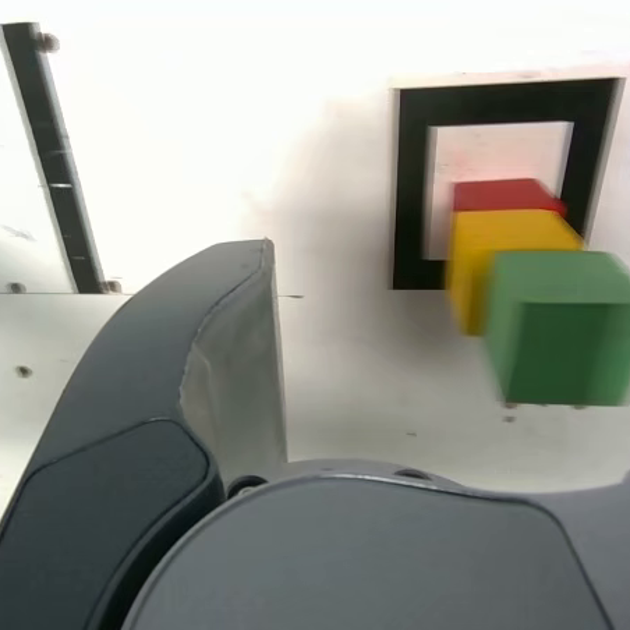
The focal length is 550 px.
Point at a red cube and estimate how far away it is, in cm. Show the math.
Location: (498, 198)
Edges: (452, 193), (553, 197)
Size in pixels = √((553 - 452)² + (197 - 193)²) = 101 px
Physical size ≈ 4.5 cm
Depth = focal length × physical size / size in pixels = 550 × 4.5 / 101 = 24.5 cm
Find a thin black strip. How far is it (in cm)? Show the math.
Location: (48, 149)
Edges: (17, 24), (89, 293)
Size in pixels = √((89 - 17)² + (293 - 24)²) = 278 px
Physical size ≈ 14.9 cm
Depth = focal length × physical size / size in pixels = 550 × 14.9 / 278 = 29.5 cm
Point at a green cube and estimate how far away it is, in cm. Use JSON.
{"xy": [562, 325], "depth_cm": 17.2}
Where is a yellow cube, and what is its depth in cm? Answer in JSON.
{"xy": [477, 254], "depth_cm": 20.4}
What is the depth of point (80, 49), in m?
0.26
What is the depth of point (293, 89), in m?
0.26
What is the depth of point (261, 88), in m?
0.26
